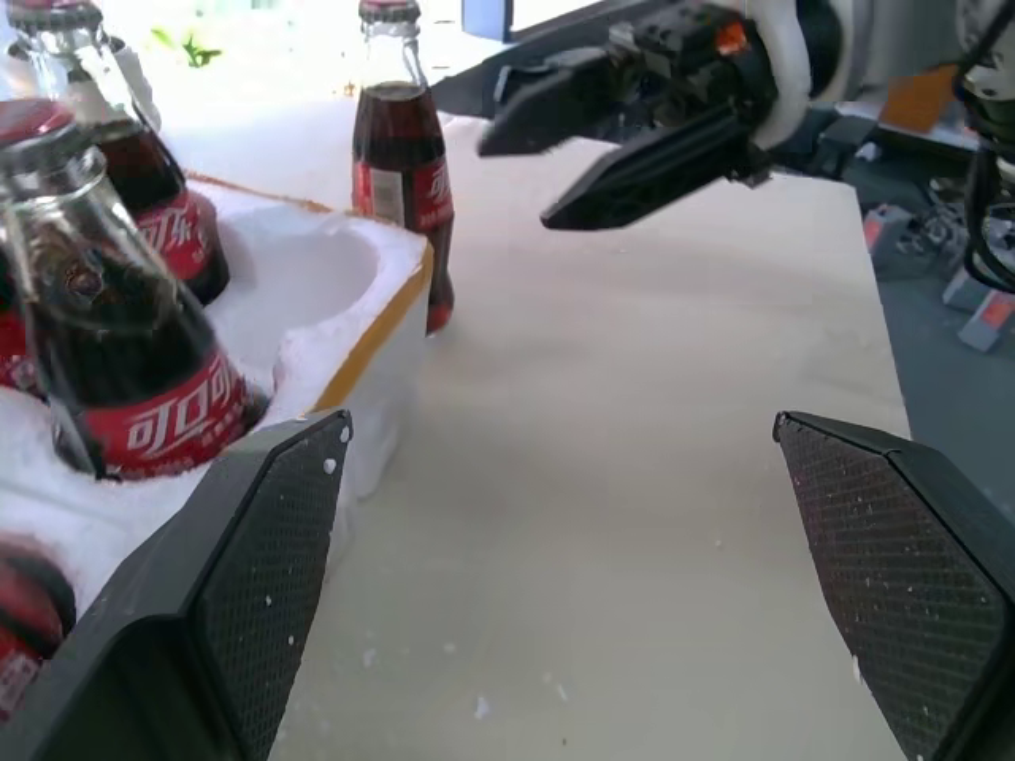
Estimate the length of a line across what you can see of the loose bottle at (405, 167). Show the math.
Actual span ≈ 4.8 cm
Edge pixels: (352, 167), (446, 167)
Span in pixels = 446 - 352 = 94 px
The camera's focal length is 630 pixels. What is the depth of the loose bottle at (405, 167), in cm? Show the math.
Distance = focal length * actual span / span in pixels = 630 * 4.8 / 94 = 32.2 cm
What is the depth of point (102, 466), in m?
0.183
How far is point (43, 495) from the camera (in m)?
0.173
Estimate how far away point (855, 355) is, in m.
0.398
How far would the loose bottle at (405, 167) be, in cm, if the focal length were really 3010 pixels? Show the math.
Distance = focal length * actual span / span in pixels = 3010 * 4.8 / 94 = 153.7 cm
